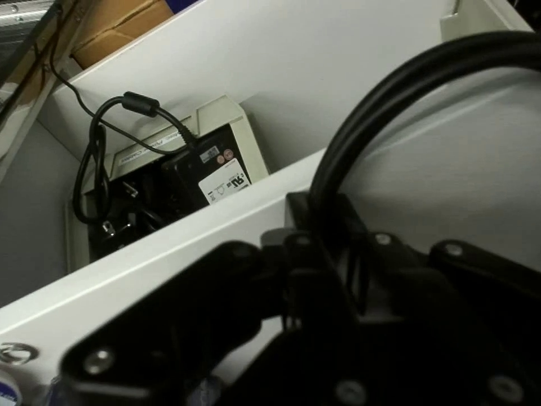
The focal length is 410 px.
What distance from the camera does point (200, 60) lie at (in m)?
0.475

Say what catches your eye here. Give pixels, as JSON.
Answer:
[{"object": "cable", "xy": [349, 135]}]

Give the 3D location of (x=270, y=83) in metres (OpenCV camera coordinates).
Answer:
(0.000, -0.145, 0.502)

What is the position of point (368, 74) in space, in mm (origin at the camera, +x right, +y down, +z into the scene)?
(120, -159, 516)

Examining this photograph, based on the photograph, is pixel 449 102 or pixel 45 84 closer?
pixel 449 102

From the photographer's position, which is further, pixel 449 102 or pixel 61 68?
pixel 61 68

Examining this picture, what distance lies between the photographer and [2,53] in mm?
503

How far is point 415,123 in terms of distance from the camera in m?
0.161

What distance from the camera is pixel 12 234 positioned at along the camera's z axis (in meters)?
0.363

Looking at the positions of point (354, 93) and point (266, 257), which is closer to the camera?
point (266, 257)

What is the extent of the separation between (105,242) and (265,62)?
27.4cm

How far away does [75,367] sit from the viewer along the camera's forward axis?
0.258ft

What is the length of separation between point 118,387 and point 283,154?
0.490 m

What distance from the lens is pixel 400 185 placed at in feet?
0.578

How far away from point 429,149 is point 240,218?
81mm

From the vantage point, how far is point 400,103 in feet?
0.448

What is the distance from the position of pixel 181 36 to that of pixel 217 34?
4.0 cm

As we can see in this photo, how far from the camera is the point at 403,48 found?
50.5 centimetres
